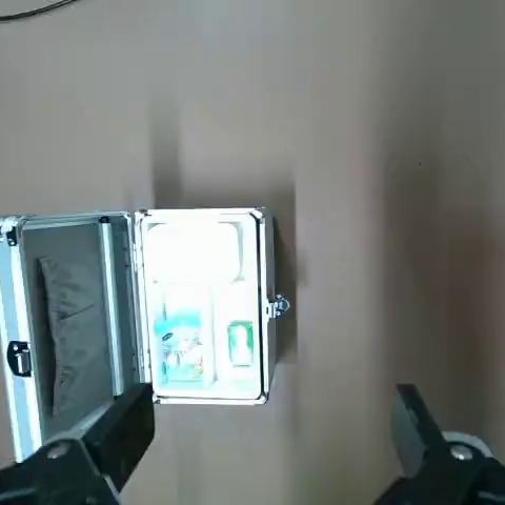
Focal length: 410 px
Counting only the direction the gripper points, the silver box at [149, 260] is ahead of the jaw tips by 35.7 cm.
The gripper is lined up with the silver box once it moves 18.4 cm to the left and 0.3 cm up.
